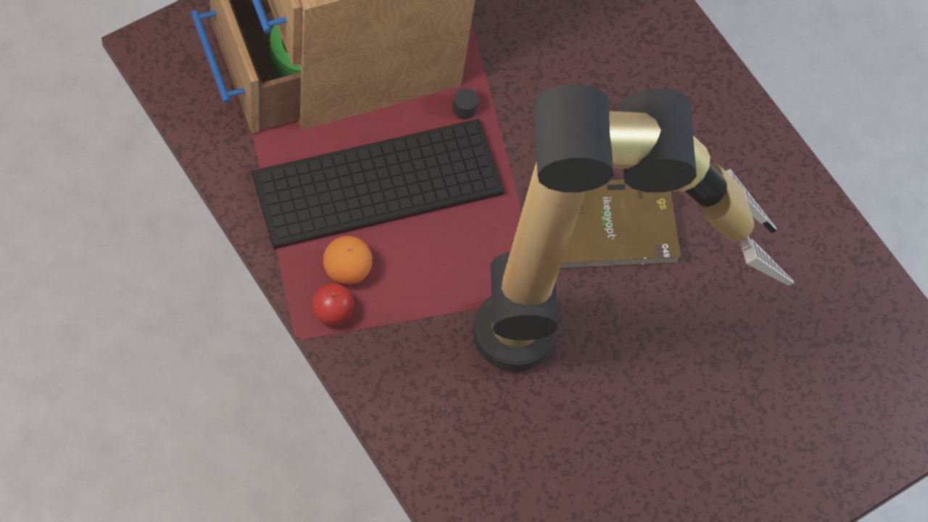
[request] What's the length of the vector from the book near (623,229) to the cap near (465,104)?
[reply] Roughly 0.31 m.
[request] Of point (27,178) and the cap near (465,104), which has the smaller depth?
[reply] The nearer one is the cap near (465,104).
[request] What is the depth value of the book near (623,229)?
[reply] Around 3.05 m.
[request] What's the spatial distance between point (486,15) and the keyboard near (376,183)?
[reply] Close to 0.36 m.
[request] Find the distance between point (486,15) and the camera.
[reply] 3.22 m, roughly.
